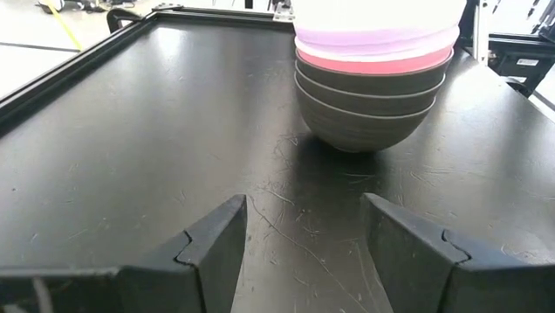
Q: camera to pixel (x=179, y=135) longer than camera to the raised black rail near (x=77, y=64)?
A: No.
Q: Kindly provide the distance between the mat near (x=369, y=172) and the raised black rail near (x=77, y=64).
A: 0.482 m.
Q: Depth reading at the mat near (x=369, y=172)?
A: 0.312 m.
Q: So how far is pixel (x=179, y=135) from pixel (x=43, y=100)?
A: 0.217 m.
